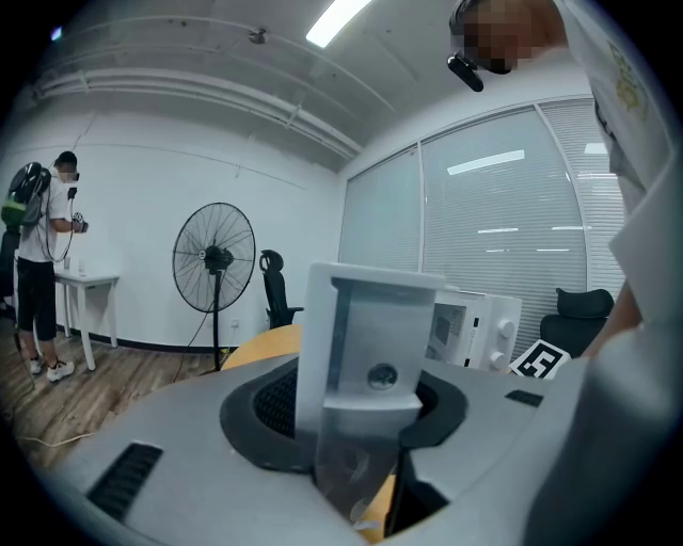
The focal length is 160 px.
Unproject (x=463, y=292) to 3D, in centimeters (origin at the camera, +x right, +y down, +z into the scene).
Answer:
(28.4, 4.9, 32.5)

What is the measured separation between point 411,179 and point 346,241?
3.249 feet

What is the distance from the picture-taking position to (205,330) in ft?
4.418

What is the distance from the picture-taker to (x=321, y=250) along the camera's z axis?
6.862ft

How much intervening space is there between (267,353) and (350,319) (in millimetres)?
482

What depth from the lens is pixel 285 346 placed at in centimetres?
49.8

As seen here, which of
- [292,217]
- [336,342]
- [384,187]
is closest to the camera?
[336,342]

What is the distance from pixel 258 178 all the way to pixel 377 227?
4.920 ft

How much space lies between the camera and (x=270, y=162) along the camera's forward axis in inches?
67.09

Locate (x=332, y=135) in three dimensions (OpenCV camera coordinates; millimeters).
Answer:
(-127, -1741, 1700)

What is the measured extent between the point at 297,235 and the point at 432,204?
4.910ft

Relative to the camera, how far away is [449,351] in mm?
358

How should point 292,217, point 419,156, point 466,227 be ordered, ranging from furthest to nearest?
1. point 292,217
2. point 419,156
3. point 466,227

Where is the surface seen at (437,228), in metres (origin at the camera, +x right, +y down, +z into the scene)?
(0.713, -0.327, 1.095)

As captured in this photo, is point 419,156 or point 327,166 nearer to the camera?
point 419,156

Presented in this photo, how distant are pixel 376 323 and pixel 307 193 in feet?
7.452

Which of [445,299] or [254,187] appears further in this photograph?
[254,187]

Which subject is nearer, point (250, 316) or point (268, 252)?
point (268, 252)

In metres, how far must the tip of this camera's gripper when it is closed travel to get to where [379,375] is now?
0.054

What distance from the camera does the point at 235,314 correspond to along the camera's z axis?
60.42 inches

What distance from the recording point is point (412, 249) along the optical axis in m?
1.241

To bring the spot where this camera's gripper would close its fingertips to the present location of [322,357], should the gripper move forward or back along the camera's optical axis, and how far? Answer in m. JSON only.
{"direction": "back", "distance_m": 0.053}

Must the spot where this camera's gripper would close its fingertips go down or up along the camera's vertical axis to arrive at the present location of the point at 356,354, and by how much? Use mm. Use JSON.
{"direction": "up", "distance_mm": 22}

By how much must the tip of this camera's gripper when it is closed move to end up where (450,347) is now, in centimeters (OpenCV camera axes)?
(28.0, 14.7, 24.9)

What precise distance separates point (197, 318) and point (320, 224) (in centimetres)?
182.1

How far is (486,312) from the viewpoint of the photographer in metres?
0.295

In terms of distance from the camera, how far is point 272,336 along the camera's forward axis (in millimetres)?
567
